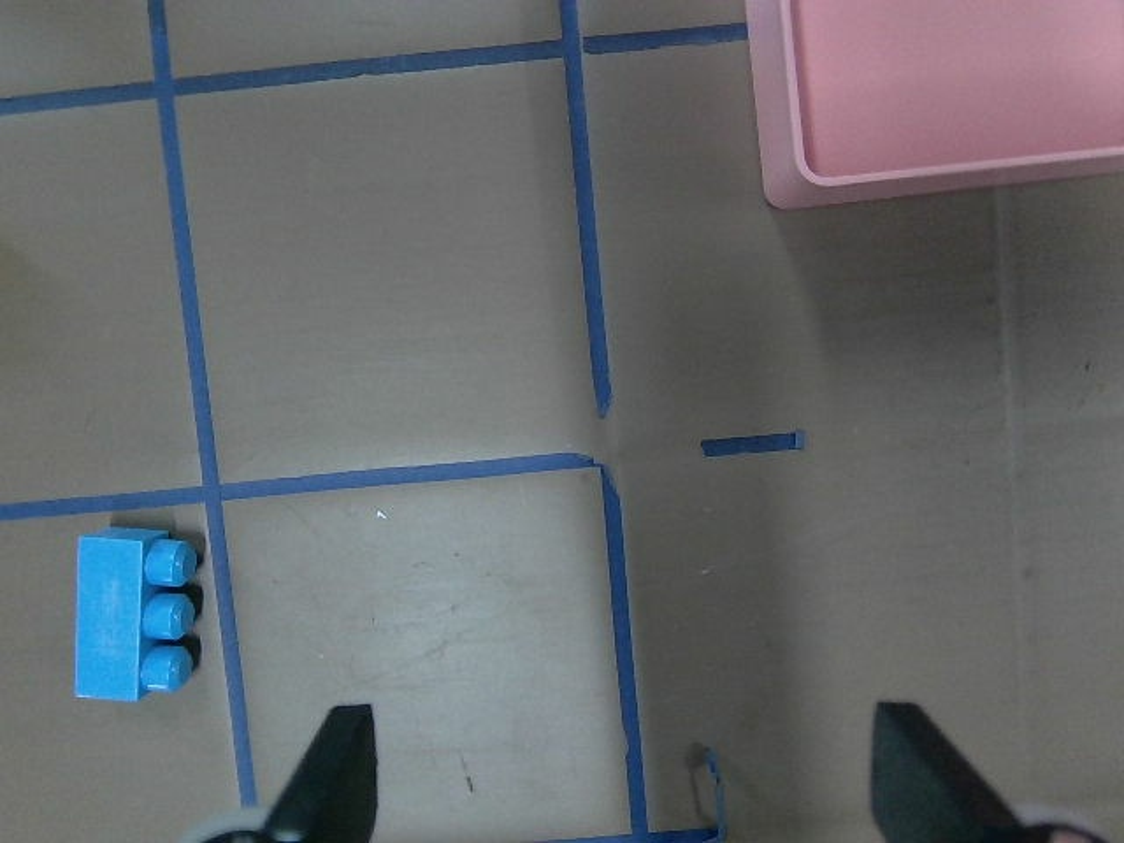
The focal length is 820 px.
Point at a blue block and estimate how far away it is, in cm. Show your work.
Pixel: (130, 569)
Endpoints: (133, 700), (137, 530)
Span in pixels = √((137 − 133)² + (700 − 530)²) = 170 px
Real span ≈ 10.0 cm
Depth = focal length × real span / span in pixels = 820 × 10.0 / 170 = 48.2 cm
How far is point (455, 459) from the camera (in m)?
0.50
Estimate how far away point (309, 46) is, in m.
0.48
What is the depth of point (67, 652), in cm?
51.8
